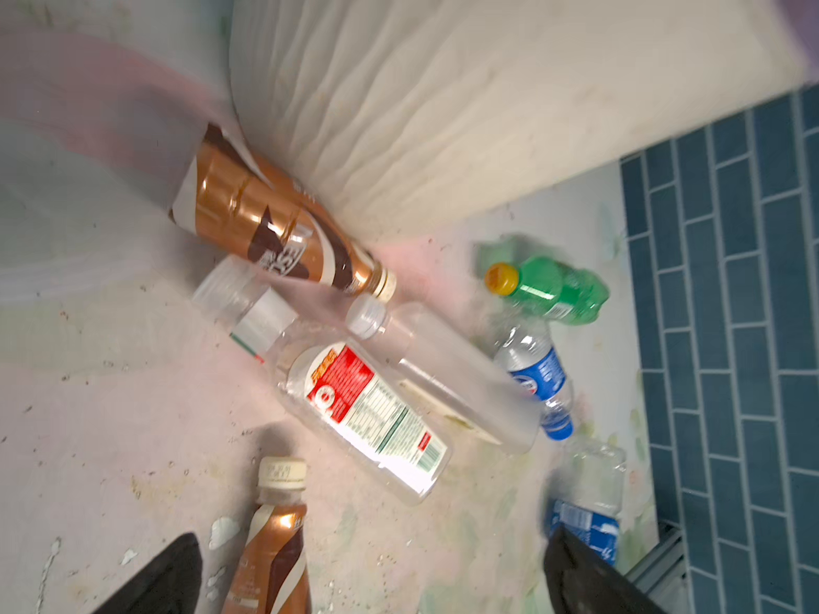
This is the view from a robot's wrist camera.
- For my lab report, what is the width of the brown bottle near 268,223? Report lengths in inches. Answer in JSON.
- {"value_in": 2.1}
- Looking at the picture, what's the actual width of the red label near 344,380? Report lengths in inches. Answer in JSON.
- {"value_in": 1.1}
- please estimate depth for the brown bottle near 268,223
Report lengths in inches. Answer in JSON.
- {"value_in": 8.4}
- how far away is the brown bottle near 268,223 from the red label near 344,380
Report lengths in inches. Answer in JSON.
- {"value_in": 4.1}
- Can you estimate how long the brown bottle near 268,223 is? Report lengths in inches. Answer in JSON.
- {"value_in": 6.2}
